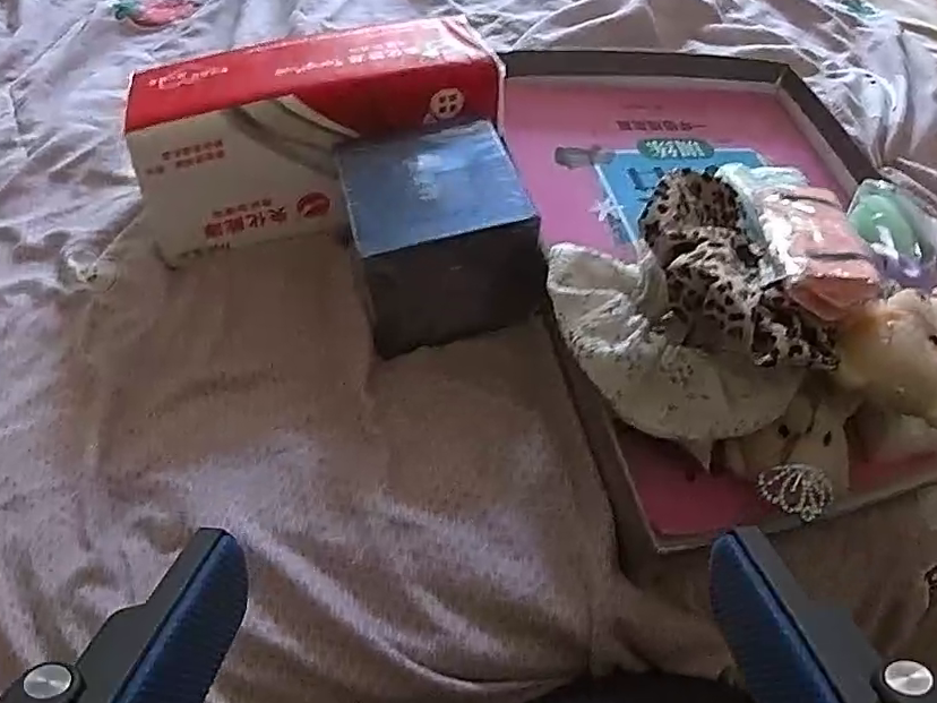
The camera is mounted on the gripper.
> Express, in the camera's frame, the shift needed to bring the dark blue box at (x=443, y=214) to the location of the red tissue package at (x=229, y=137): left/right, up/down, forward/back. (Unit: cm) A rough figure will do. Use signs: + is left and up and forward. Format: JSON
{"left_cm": 10, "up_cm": 4, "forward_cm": 1}
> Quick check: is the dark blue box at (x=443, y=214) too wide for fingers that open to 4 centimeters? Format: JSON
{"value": true}
